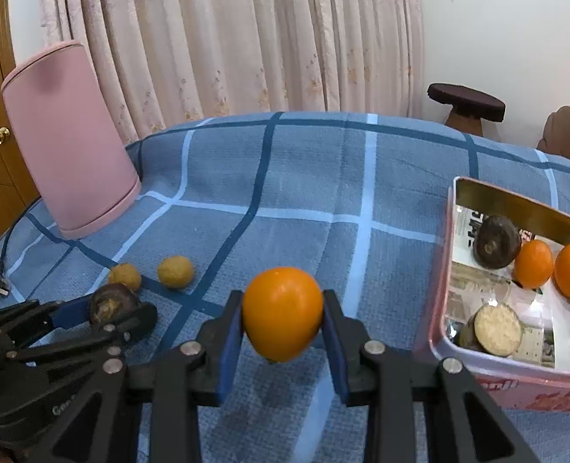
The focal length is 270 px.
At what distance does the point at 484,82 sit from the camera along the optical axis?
1.484 m

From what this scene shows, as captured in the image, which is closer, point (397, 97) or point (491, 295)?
point (491, 295)

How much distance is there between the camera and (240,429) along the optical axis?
107mm

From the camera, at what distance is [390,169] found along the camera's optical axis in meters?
0.224

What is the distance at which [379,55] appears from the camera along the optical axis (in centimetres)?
145.4

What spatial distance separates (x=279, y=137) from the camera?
10.21 inches

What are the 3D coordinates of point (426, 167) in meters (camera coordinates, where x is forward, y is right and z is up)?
(0.213, 0.130, 0.058)

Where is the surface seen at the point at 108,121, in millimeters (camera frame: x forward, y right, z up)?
(248, -213, 133)

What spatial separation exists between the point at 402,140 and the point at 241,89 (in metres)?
0.988

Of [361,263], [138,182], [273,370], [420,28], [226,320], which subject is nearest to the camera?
[226,320]

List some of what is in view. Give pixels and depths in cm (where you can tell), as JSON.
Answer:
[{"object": "tin", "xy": [453, 282]}, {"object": "tablecloth", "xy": [310, 177], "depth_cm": 24.4}, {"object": "orange", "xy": [283, 313], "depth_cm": 9.7}]

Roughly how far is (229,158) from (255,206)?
0.226ft

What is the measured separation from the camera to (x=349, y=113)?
10.01 inches

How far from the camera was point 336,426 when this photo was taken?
0.340 feet

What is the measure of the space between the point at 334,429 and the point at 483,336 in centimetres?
8.8

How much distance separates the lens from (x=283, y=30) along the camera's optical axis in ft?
3.145

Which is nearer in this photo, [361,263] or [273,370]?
[273,370]

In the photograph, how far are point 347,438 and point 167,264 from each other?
0.527 feet
